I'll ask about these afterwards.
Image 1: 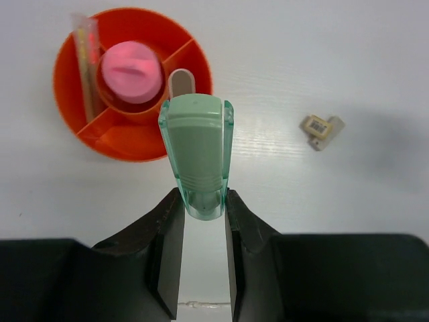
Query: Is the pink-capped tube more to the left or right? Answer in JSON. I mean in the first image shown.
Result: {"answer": "left"}
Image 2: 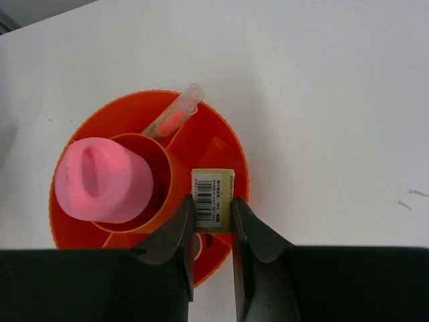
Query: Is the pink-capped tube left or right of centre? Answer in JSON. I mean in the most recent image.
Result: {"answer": "left"}
